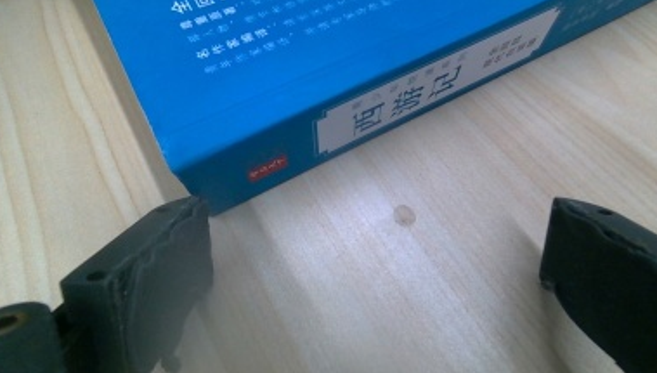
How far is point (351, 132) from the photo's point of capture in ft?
0.357

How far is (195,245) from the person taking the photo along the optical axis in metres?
0.081

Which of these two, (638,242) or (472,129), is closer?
(638,242)

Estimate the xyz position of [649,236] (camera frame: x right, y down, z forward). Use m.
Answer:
(0.057, 0.009, 0.064)

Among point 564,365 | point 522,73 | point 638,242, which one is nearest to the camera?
point 638,242

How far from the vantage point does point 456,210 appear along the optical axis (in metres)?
0.107

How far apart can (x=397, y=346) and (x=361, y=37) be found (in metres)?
0.079

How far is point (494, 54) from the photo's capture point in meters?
0.115

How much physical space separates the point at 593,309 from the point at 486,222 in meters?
0.037

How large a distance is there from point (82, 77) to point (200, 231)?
96 mm

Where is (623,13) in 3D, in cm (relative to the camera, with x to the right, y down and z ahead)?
(11.3, -6.7, 14.0)

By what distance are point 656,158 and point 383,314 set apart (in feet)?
0.323

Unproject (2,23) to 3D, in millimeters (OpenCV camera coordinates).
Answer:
(-128, -64, 153)

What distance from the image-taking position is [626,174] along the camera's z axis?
110 millimetres

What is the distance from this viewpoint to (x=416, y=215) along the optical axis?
10.6 cm

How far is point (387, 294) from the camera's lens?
96 millimetres

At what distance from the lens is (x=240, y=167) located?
95mm

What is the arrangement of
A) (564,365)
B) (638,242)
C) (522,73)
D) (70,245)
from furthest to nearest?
(522,73)
(70,245)
(564,365)
(638,242)

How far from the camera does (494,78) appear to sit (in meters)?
0.129

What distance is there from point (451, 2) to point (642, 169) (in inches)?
3.03

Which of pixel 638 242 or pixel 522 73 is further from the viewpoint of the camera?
pixel 522 73

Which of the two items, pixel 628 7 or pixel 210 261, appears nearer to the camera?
pixel 210 261

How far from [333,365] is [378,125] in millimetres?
67
